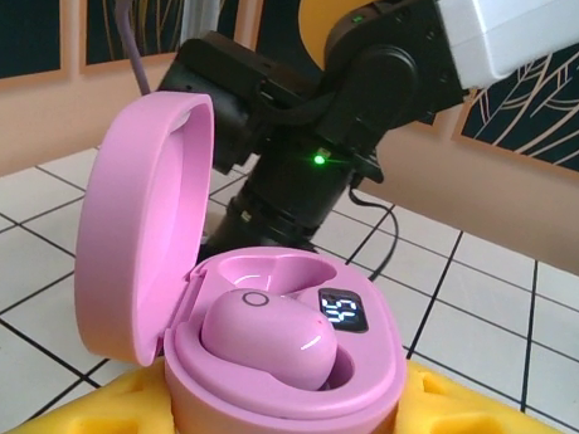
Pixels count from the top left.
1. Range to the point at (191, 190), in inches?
4.3 in or so.
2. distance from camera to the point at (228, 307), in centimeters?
Around 7.4 cm.
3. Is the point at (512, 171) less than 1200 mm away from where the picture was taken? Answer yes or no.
Yes.
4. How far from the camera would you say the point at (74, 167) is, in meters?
Estimated at 0.632 m.
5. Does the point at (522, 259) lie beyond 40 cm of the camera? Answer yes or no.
Yes.
